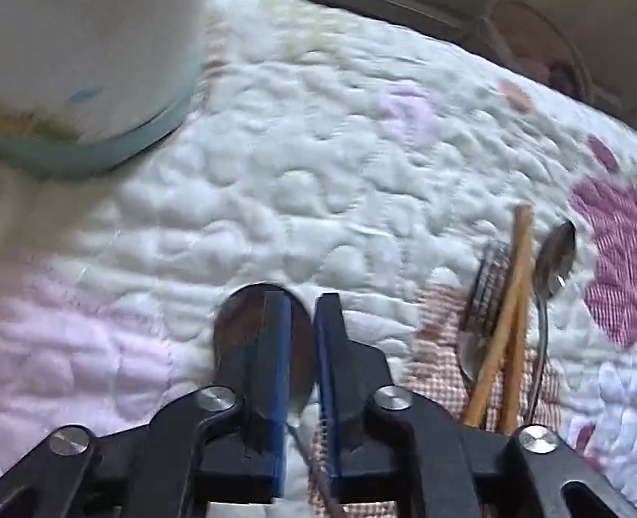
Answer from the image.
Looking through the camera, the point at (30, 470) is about 5.8 centimeters away.
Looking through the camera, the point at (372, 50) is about 22.1 centimeters away.
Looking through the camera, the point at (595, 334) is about 23.2 centimeters away.
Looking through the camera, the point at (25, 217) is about 15.0 centimeters away.
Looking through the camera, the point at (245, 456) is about 7.4 centimeters away.
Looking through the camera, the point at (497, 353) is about 19.9 centimeters away.
